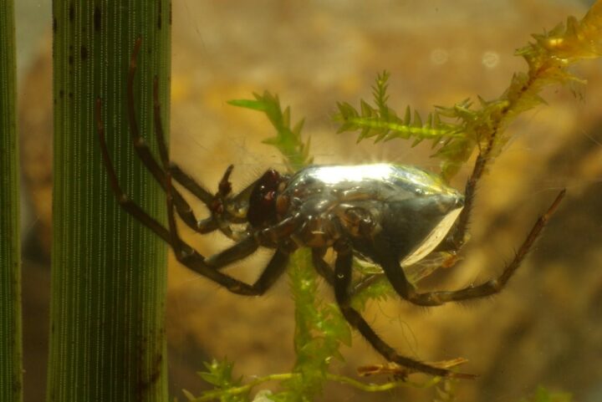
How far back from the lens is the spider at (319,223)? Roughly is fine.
~0.05 metres.
